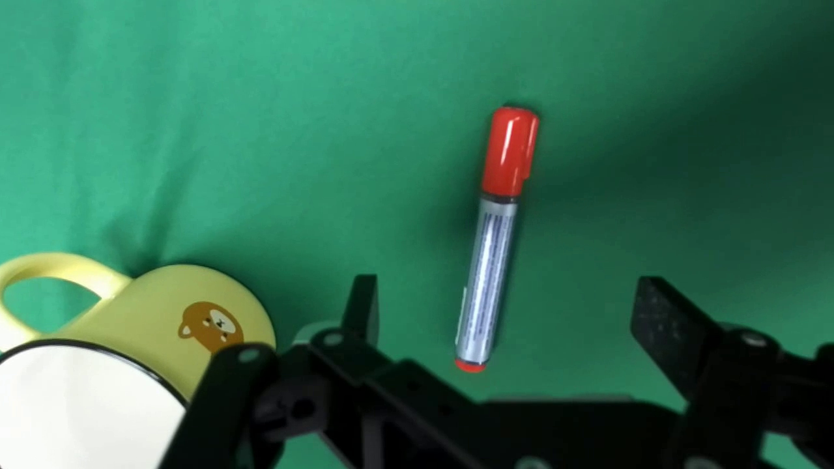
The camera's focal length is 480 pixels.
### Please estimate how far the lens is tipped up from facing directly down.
21°

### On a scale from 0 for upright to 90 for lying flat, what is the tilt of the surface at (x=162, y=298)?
1°

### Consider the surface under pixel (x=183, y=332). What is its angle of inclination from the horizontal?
90°

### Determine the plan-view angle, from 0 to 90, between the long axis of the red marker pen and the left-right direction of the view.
83°

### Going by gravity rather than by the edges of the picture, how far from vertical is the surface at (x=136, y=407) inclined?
82°

